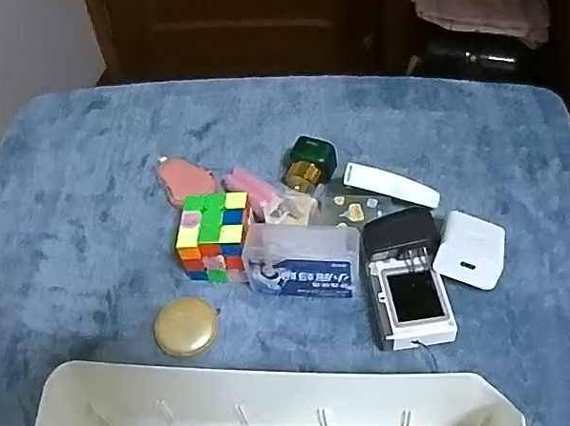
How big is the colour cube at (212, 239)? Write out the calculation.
Real span ≈ 7.2 cm
Edge pixels: (209, 280), (216, 192)
Apparent span = √((216 - 209)² + (280 - 192)²) = 88 px
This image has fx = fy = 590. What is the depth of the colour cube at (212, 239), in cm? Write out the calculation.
Distance from the camera = focal length × real span / apparent span = 590 × 7.2 / 88 = 48.3 cm
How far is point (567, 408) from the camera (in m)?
0.42
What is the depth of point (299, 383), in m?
0.36
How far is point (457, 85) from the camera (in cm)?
62.4
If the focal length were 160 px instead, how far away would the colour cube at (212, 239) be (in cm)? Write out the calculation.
Distance from the camera = focal length × real span / apparent span = 160 × 7.2 / 88 = 13.1 cm
